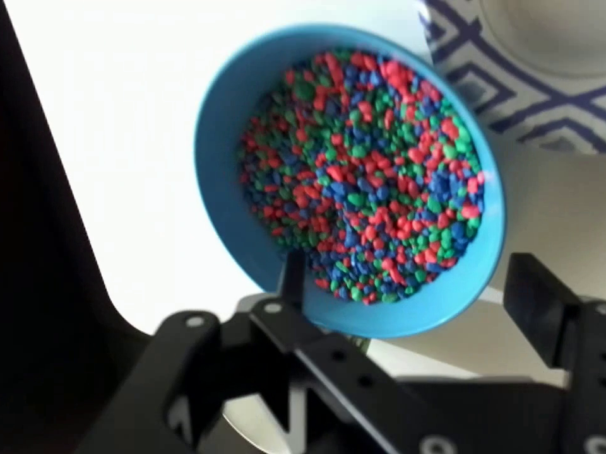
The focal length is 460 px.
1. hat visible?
no
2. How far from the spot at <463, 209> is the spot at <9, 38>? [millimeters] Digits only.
858
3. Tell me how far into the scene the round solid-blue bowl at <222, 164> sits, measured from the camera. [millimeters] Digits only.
291
